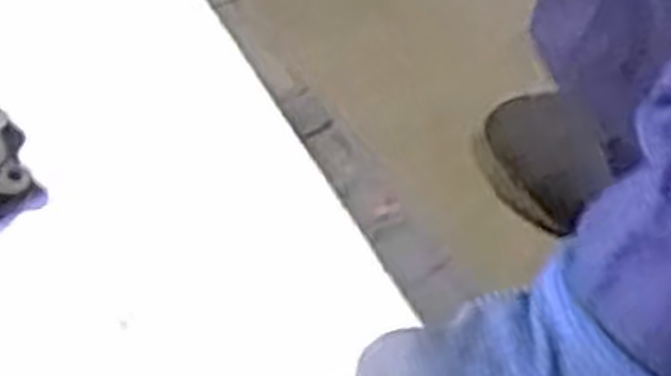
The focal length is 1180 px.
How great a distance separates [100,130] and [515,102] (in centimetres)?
26.1

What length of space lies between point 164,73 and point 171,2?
40 millimetres

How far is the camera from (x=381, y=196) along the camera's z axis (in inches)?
22.88

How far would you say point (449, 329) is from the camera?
1.381 ft

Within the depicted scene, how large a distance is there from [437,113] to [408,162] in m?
0.041

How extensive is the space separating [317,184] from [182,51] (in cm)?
12.9

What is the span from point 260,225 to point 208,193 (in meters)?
0.044

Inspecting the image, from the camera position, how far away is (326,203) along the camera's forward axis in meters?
0.585

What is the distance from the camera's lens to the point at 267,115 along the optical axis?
60.8 cm

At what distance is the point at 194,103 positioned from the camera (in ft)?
2.143

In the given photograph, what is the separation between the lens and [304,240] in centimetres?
60.3

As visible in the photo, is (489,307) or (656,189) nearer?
(656,189)

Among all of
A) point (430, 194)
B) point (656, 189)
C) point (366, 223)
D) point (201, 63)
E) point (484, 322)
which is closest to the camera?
point (656, 189)

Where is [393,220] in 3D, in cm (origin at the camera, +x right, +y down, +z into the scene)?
(2.8, 1.6, 57.3)

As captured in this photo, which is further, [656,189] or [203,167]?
[203,167]

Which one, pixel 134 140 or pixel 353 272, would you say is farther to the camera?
pixel 134 140

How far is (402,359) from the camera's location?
42.1 cm

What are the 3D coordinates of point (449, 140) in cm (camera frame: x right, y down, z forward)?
(7.2, -3.0, 75.9)

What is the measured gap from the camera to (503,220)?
0.713 metres

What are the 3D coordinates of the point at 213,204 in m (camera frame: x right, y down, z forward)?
(-0.067, 0.009, 0.645)

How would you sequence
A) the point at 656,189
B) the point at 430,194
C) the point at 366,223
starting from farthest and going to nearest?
the point at 430,194 > the point at 366,223 > the point at 656,189

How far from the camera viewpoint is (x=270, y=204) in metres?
0.614
